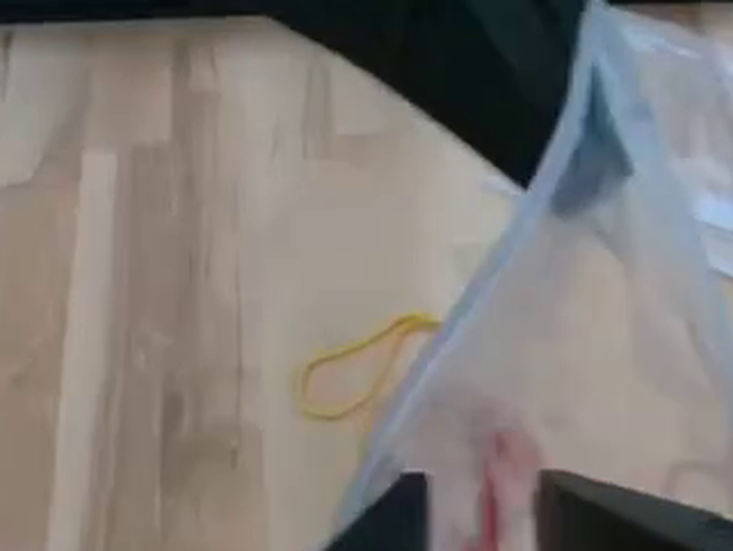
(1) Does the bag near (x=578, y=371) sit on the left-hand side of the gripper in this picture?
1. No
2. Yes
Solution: 1.
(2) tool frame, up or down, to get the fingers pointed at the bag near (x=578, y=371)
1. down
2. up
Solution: 1.
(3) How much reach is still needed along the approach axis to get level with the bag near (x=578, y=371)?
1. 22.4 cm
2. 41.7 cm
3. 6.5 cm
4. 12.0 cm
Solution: 1.
